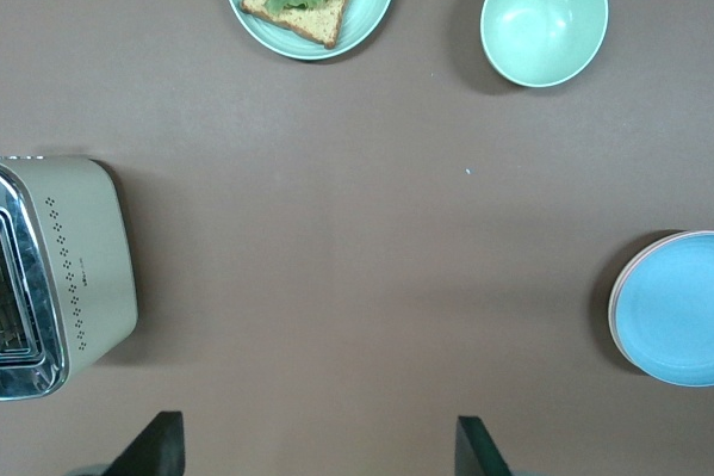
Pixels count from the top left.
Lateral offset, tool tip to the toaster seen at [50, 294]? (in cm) Left: 28.8 centimetres.
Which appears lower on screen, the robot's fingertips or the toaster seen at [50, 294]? The robot's fingertips.
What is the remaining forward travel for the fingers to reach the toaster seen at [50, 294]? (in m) 0.294 metres.
